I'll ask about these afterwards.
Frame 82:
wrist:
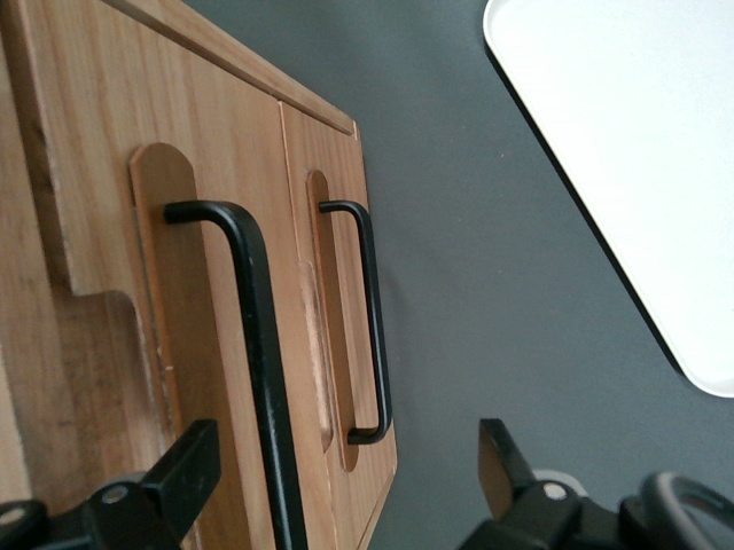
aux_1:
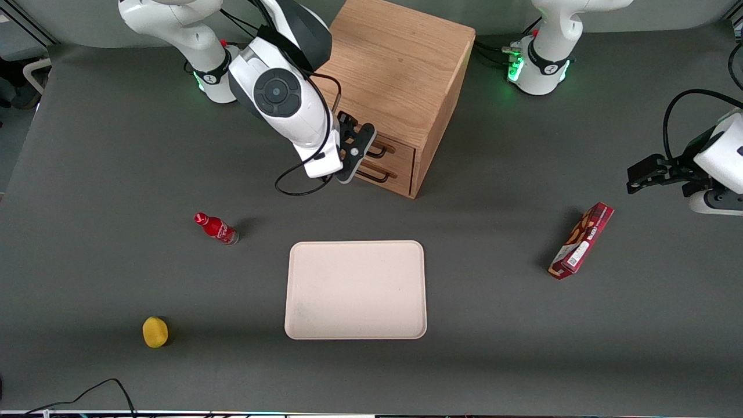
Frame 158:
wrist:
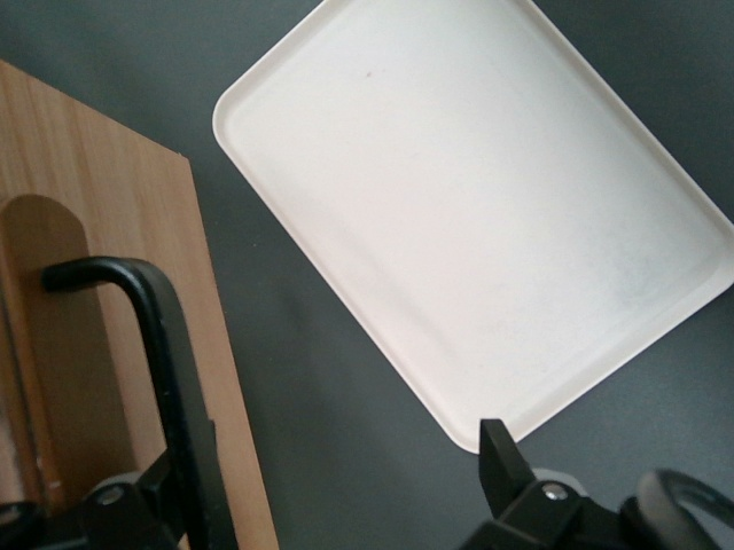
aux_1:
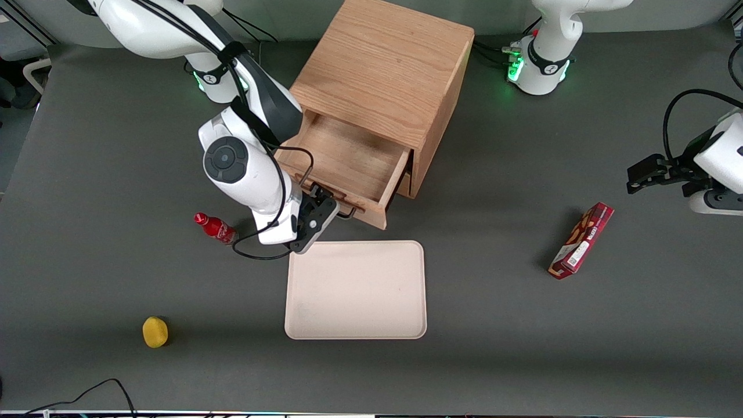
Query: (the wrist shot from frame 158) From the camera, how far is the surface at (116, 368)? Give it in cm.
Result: 15.0 cm
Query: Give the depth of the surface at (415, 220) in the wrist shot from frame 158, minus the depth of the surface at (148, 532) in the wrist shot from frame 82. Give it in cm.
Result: 29.1 cm
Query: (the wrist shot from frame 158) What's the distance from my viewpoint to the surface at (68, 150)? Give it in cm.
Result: 16.5 cm
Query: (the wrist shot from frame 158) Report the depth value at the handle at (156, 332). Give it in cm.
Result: 11.4 cm
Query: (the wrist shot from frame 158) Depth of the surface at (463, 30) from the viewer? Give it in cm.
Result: 36.0 cm
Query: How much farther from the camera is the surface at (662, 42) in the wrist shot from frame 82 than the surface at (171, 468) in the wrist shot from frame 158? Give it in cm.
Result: 22.1 cm
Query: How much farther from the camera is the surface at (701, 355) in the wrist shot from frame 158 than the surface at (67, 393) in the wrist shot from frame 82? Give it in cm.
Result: 22.0 cm
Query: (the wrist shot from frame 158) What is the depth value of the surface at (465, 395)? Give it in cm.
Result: 36.5 cm
